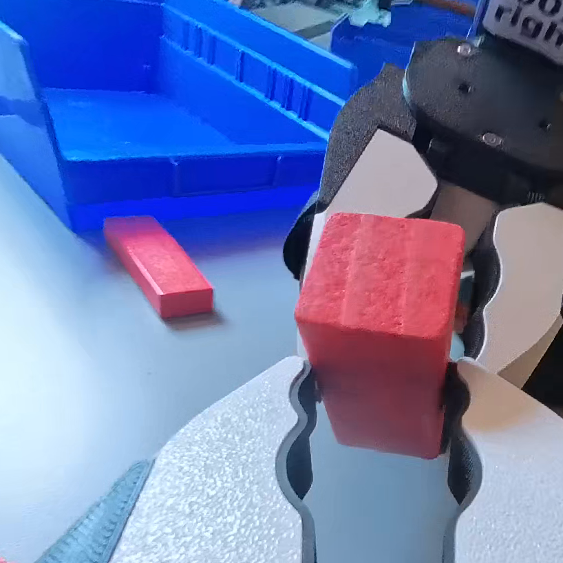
How far from the camera would you say the spot at pixel [33, 343] is?
Answer: 284 mm
How far from the camera would you say the spot at pixel [226, 78] is?
Answer: 551 mm
How far from the camera would you say the spot at pixel [28, 31] is?
Answer: 575 mm
How far from the camera would you say the spot at pixel [527, 457] is?
Answer: 85 mm
How far from the camera would you say the spot at pixel [28, 451] is?
Answer: 226 mm
How far from the camera would you say the spot at pixel [409, 544] is?
Answer: 198 mm
distance from camera to the spot at pixel [213, 320]?
Answer: 318 mm
